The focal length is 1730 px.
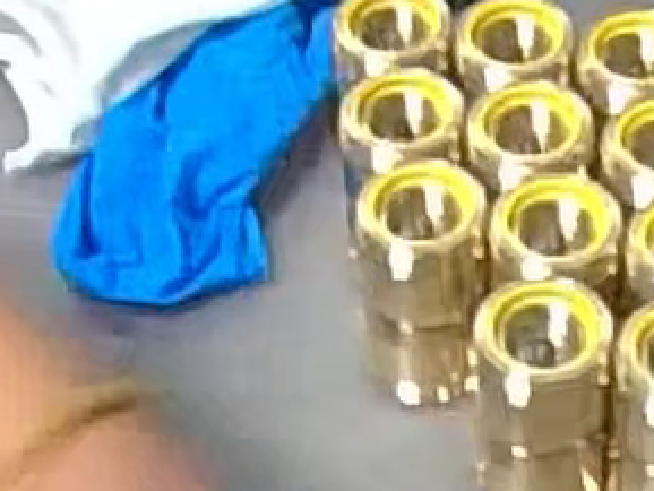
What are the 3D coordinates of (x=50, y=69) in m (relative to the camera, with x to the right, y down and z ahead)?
(-0.077, -0.049, 0.487)

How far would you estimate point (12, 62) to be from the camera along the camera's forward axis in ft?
1.590

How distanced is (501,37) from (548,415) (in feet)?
0.354

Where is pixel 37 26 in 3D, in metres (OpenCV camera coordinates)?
(-0.079, -0.060, 0.479)

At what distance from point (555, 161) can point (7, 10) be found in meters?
0.161

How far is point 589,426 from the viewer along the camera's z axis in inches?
16.04

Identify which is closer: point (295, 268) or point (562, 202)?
point (562, 202)

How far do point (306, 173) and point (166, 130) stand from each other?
0.042 m

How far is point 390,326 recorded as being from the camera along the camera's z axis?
0.423 meters

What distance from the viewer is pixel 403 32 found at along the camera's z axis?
0.459 meters

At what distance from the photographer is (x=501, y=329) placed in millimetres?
389

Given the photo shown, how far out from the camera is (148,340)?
455 millimetres

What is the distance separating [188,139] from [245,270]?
1.56 inches

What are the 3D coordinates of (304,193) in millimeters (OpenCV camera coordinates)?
(-6, -14, 457)

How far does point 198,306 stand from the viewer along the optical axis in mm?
456

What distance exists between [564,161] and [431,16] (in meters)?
0.067

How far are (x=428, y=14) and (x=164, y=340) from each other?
111 mm

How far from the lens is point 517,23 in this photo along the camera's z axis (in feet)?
1.487

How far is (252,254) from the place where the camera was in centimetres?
45.7

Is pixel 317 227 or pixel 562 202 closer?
pixel 562 202
